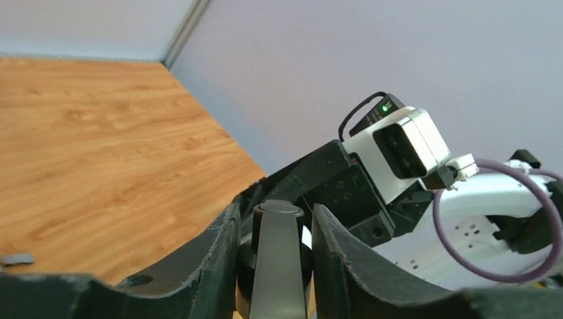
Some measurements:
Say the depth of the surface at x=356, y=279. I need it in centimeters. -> Estimated at 8cm.
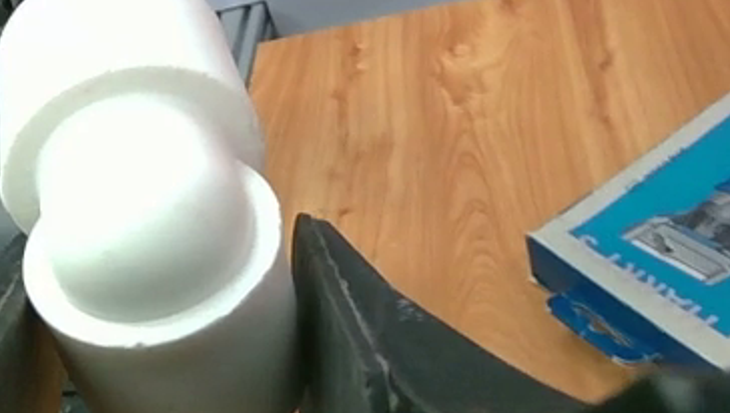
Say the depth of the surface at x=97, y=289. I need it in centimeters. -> Estimated at 10cm.
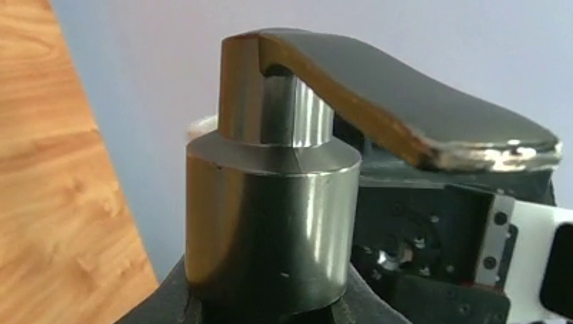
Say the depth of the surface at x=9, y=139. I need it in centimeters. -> Estimated at 60cm.
